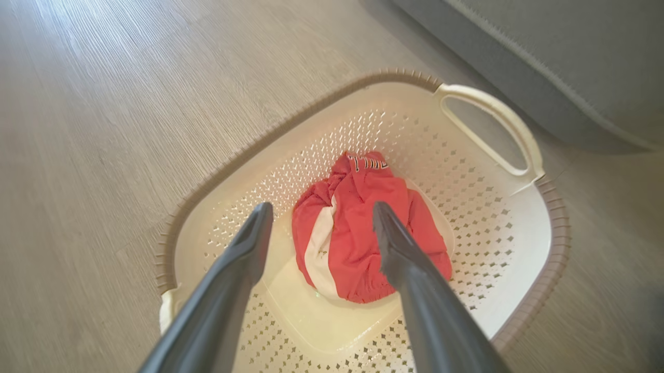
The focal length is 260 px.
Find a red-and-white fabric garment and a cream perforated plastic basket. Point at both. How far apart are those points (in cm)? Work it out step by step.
Red-and-white fabric garment: pixel (337, 253), depth ≈ 28.7 cm
Cream perforated plastic basket: pixel (496, 207), depth ≈ 25.1 cm
Gap across the image ≈ 16.7 cm
Depth gap = 28.7 − 25.1 = 3.6 cm
Distance = √(gap across the image² + depth gap²) = √(16.7² + 3.6²) = 17.1 cm
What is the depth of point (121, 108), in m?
0.420
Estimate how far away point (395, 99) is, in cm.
26.3
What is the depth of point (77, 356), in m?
0.302
